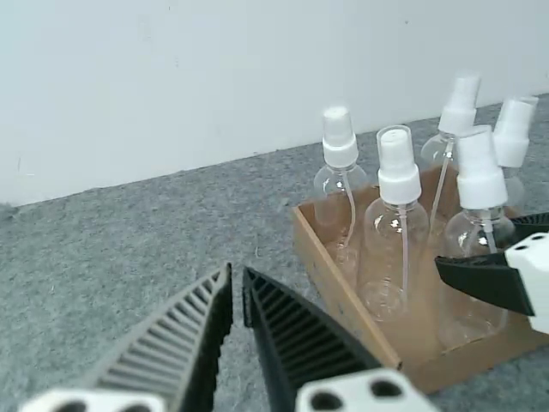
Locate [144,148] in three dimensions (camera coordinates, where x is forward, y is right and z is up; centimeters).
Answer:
(43.2, -14.4, 6.7)

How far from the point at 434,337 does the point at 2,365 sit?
30.1 cm

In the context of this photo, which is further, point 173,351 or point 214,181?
point 214,181

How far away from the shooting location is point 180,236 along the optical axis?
34.5 centimetres

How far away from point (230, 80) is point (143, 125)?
0.345ft

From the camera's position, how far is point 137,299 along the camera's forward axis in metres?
0.296

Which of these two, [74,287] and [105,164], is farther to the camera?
[105,164]

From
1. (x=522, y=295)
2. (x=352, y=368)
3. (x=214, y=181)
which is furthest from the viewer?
(x=214, y=181)

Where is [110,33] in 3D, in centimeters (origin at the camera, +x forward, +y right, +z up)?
(35.9, -15.1, 16.1)

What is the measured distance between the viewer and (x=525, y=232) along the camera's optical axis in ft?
0.733

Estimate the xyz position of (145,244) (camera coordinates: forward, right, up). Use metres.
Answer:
(0.344, -0.114, -0.032)

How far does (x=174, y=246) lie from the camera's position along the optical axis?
13.21 inches

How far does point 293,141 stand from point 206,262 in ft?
0.695

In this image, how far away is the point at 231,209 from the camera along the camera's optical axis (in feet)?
1.204

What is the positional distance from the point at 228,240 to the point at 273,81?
191 mm

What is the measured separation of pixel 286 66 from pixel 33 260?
31.1 cm

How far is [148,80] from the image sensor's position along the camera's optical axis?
1.284 feet

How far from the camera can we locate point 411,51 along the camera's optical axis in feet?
1.423

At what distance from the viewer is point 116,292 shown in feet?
0.999

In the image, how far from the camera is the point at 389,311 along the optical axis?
0.928 ft

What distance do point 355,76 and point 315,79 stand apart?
4.7 centimetres

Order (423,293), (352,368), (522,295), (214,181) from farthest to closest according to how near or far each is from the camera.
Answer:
(214,181) → (423,293) → (522,295) → (352,368)

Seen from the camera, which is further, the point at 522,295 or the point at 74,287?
the point at 74,287
